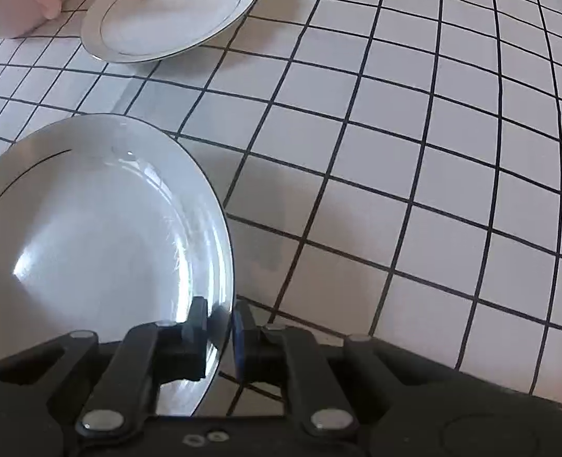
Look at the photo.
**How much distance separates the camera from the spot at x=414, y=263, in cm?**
Roughly 19.3 centimeters.

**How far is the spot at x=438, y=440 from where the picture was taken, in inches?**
Roughly 2.0 inches.

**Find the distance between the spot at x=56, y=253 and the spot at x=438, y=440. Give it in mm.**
Roughly 205 millimeters.

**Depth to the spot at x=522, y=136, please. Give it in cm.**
Roughly 21.0 centimeters.

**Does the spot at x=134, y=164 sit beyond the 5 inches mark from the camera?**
Yes.

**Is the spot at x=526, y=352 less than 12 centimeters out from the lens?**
No.

